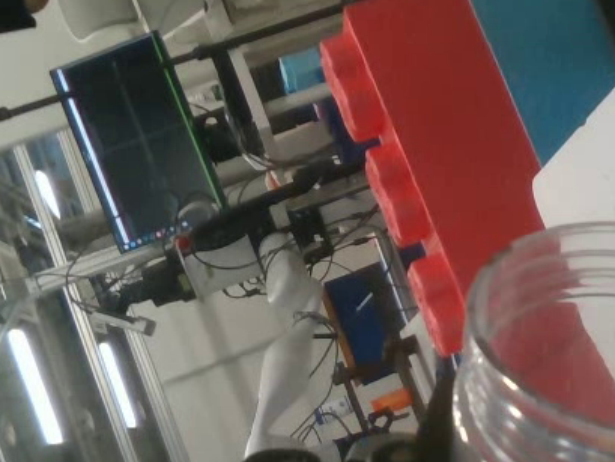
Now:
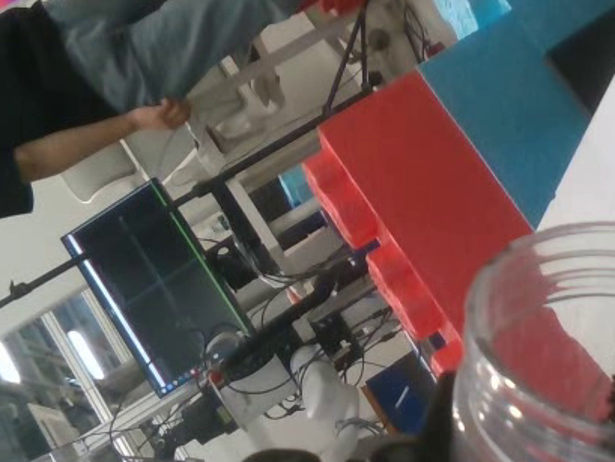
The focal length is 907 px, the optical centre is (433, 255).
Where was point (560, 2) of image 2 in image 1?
out of view
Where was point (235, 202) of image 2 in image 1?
[234, 73]
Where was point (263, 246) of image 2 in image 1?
[254, 124]
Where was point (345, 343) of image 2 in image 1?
[318, 238]
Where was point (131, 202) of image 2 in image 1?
[127, 50]
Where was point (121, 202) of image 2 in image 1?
[116, 48]
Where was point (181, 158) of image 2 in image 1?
[186, 16]
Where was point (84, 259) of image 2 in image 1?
[70, 98]
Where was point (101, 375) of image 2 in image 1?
[62, 220]
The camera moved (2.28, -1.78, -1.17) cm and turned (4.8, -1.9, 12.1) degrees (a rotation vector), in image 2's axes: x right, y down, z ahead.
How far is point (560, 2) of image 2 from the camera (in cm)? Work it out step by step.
In image 1: out of view, so can't triangulate
Depth ≈ 109.0 cm
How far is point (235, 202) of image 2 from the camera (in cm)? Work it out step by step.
In image 1: (234, 73)
Lens distortion: small
With the camera's turn undone = (234, 73) rotated by (-4.8, 1.9, -12.1) degrees = (242, 193)
Parallax in y = 193 − 202 = -9 px, too small to triangulate
Depth ≈ 221.0 cm
